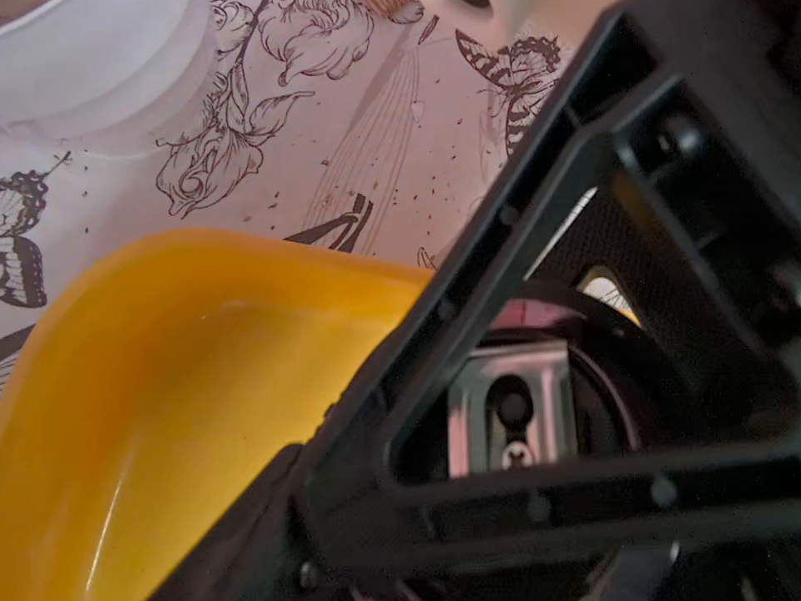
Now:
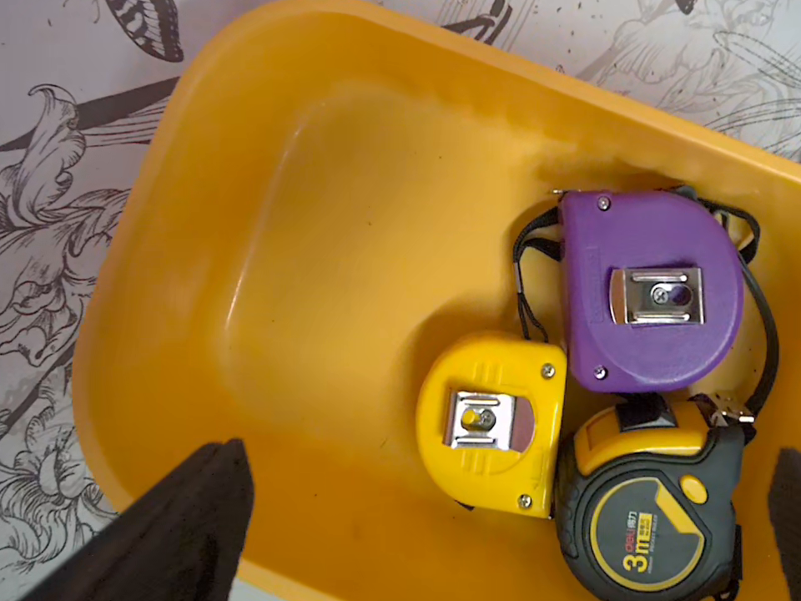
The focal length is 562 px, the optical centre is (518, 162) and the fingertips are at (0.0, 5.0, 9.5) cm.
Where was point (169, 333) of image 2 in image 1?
out of view
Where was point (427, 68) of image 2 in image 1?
[288, 280]
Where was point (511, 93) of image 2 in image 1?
[371, 290]
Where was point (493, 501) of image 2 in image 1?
out of view
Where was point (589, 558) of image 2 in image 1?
out of view
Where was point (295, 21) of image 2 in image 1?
[151, 259]
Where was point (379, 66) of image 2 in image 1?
[241, 284]
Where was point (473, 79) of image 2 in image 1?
[333, 284]
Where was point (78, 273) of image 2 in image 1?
out of view
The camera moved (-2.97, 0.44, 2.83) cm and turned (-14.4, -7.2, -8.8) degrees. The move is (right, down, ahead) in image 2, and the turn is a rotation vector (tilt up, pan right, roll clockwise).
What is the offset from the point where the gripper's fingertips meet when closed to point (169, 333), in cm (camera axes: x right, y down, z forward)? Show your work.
Match in image 1: out of view, so can't triangulate
Estimated depth ≈ 20.1 cm
Right of the camera ≈ -12.5 cm
Down from the camera ≈ 5.7 cm
Offset = (right, down, depth) − fingertips = (-12.5, 5.7, 20.1) − (0.0, 5.0, 9.5) = (-12.5, 0.7, 10.6) cm
If I closed now, would that point be between the fingertips? no
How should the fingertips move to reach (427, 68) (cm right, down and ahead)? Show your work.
Match in image 1: (288, 280)
Lens distortion: small
With the camera's turn undone = (288, 280) rotated by (14.4, 7.2, 8.8) degrees = (365, 106)
Shift in x = 365 − 427 = -62 px
Pixels from centre = 365 − 518 = -153 px
Depth = (focal length × move right − pixels from centre × move ahead) / shift = (562 × (-2.97) − (-153) × 2.83) / (-62) = (-1669.14 − (-432.99)) / (-62) = -1236.15 / (-62) = 19.9 cm
Right of the camera ≈ -3.2 cm
Down from the camera ≈ -3.1 cm
Offset = (right, down, depth) − fingertips = (-3.2, -3.1, 19.9) − (0.0, 5.0, 9.5) = (-3.2, -8.1, 10.4) cm
If I closed now, would that point be between the fingertips? no
